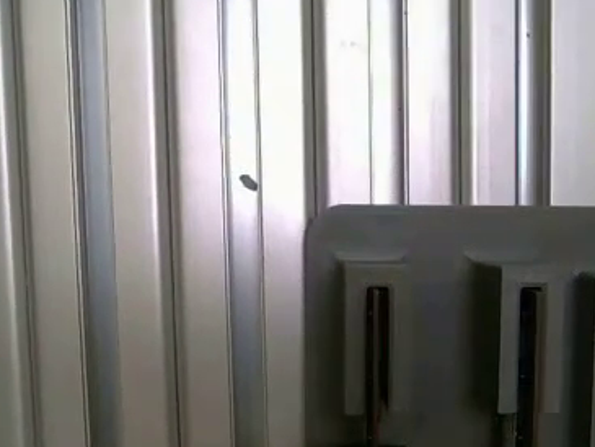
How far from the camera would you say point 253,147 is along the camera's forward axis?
178mm

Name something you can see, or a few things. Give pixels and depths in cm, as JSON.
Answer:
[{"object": "grey holder tray", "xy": [455, 240], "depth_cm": 16.8}, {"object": "ram", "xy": [377, 356], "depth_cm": 14.7}]

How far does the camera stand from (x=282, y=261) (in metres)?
0.175

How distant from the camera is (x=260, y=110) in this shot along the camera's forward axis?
0.177 metres

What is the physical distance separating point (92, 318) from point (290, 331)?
0.055 meters

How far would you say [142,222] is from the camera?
0.176m

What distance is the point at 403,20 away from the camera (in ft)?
0.582

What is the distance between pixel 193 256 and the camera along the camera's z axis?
0.176m

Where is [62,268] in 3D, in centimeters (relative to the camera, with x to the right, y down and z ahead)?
(-6.3, 1.2, 17.6)

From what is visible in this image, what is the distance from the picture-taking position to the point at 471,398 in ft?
0.549

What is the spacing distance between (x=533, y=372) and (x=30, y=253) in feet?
0.439

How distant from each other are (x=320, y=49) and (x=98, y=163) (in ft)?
0.220

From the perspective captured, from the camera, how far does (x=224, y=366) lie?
0.575 ft

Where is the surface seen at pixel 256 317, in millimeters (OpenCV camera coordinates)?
(-11, 26, 176)

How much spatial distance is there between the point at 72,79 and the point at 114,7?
22 mm
